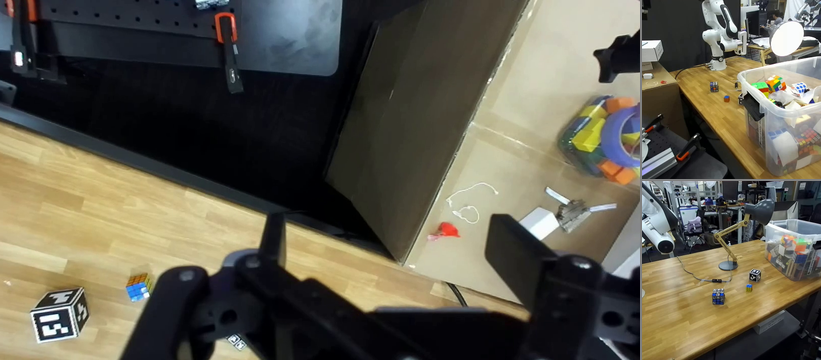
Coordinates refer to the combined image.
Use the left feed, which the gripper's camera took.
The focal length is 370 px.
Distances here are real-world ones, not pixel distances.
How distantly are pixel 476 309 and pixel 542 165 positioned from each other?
2.207 ft

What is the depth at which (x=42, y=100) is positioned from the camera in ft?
3.744

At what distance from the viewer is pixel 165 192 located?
1.986ft

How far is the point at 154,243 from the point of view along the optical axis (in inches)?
24.39

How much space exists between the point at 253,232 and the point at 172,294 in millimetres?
567

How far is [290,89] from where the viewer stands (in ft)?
4.314

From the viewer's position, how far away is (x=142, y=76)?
3.912 feet

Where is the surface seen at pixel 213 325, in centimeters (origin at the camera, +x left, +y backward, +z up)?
(3.2, -11.2, -4.4)

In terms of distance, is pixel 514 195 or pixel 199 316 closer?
pixel 199 316

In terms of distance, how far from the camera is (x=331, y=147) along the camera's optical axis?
1.374 meters

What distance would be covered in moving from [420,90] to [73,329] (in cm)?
77.8

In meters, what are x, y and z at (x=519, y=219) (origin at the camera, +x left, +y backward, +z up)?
(-0.367, -0.686, -0.072)

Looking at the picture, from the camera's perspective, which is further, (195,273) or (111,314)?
(111,314)

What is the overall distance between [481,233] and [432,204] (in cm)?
11.9

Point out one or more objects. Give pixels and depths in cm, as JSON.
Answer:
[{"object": "cardboard box", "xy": [481, 150], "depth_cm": 63.5}]

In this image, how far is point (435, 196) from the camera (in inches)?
25.60

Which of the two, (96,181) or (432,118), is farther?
(432,118)

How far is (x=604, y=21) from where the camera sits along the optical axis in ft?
2.010
